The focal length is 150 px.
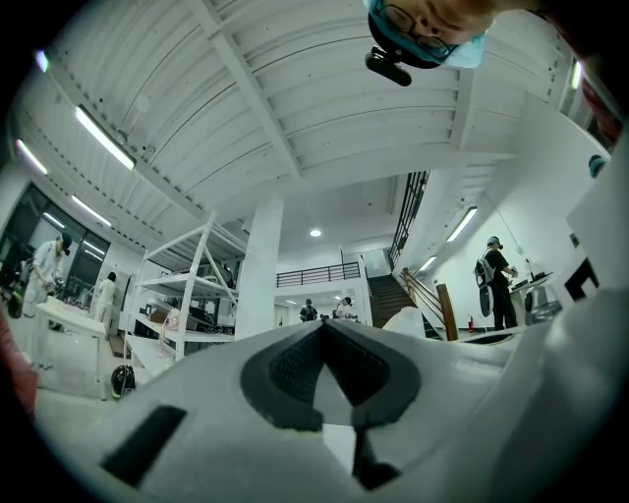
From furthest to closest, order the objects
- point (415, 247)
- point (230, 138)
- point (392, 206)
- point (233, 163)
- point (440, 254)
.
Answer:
point (392, 206) > point (440, 254) > point (415, 247) > point (233, 163) > point (230, 138)

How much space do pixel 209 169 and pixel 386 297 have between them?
5135mm

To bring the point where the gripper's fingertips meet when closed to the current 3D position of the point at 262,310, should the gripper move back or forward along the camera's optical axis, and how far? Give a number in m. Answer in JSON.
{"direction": "forward", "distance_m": 1.023}

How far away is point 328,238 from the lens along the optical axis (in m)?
7.170

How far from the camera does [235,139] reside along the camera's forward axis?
1279mm

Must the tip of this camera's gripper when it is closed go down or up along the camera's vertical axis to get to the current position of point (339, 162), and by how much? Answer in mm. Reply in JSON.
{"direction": "up", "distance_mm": 1085}

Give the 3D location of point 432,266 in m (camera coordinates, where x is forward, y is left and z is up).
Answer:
(4.553, -4.103, -0.616)

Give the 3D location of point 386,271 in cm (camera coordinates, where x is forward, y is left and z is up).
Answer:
(648.1, -314.3, -102.2)

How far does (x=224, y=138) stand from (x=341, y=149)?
132.1cm

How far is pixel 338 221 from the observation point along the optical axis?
694.2 centimetres

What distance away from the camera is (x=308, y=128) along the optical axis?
1.261m

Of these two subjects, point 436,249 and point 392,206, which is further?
point 392,206

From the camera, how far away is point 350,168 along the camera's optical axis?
1.556 metres

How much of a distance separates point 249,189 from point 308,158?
37.83 inches

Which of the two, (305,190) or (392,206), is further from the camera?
(392,206)

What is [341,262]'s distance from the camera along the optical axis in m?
7.036

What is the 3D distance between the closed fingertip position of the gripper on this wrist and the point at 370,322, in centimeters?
281.5

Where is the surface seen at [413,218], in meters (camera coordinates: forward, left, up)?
(3.341, -2.384, 0.790)

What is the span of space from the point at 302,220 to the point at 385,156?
5.436 meters

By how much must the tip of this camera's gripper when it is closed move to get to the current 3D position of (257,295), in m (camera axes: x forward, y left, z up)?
(1.015, 0.513, -0.318)

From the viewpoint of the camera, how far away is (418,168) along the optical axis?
1.368 metres

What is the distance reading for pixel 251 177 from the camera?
5.738 feet

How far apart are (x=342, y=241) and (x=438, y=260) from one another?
13.454 ft

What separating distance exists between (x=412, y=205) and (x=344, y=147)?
2.643 m

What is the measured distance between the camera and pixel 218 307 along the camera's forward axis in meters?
5.780

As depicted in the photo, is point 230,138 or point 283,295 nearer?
point 230,138

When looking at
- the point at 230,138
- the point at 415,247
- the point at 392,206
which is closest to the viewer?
the point at 230,138
